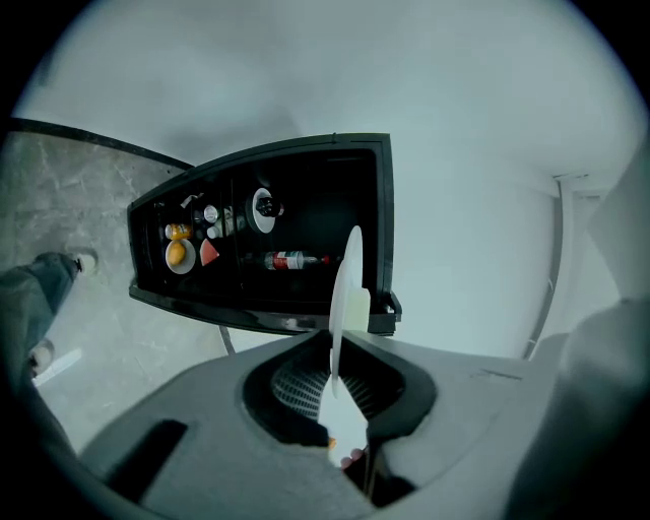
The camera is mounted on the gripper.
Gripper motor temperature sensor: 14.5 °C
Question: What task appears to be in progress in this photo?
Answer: Handling a white plate-like object

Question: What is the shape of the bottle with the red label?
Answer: The bottle is long and roughly cylindrical, narrowing towards its neck.

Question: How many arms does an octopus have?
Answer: An octopus has eight arms.

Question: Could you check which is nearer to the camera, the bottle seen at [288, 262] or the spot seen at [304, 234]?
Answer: bottle

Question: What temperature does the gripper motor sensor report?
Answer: 14.5 °C

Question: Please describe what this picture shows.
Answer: A wide-angle view shows a gripper near a pale, flat object, with a black surface beyond holding a bottle, dishes and food-like items, and part of a person at the left.

